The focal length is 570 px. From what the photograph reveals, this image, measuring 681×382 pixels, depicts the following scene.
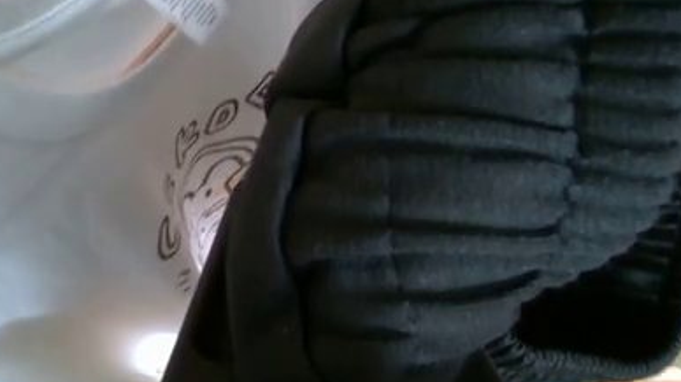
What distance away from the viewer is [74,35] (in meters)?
0.24

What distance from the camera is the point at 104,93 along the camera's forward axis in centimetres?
26.3

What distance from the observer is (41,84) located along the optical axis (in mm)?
239

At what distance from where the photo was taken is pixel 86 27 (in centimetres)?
24.7
